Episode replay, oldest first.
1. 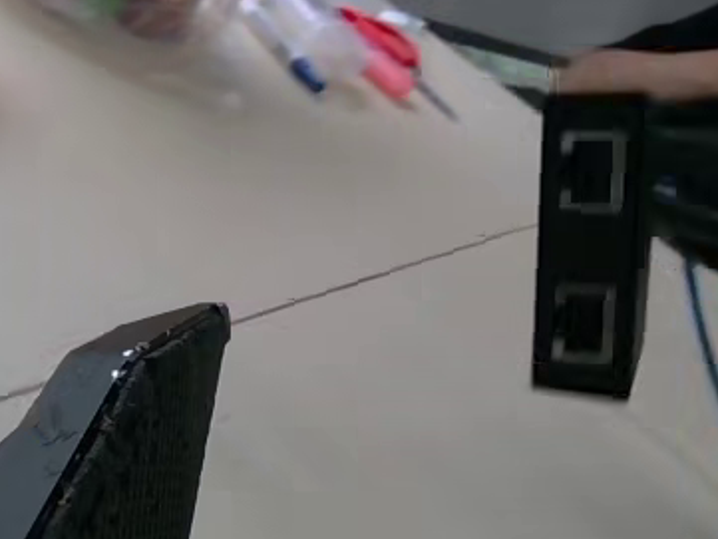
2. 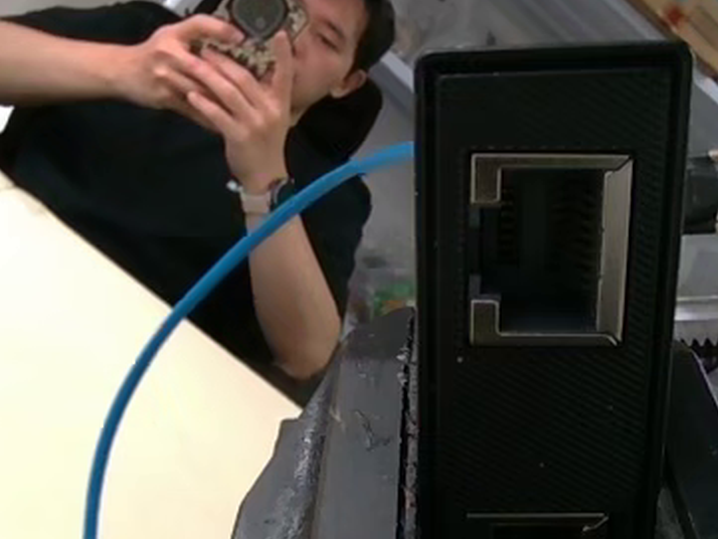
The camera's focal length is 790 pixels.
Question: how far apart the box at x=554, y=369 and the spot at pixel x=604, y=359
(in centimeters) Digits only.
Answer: 0.4

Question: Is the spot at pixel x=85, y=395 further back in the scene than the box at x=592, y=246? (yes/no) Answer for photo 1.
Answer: no

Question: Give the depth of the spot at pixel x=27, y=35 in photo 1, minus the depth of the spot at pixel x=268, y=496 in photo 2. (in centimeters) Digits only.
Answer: 34.8

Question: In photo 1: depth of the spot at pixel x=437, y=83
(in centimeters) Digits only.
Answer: 72.2

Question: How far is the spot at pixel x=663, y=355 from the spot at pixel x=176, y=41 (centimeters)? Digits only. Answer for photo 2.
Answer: 78.7

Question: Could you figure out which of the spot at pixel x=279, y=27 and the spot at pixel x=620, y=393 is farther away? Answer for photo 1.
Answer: spot at pixel x=279, y=27

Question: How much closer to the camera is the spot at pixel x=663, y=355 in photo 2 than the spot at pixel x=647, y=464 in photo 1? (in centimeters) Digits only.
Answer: 30.6

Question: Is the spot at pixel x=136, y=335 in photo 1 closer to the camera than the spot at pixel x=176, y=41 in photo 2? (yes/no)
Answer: yes

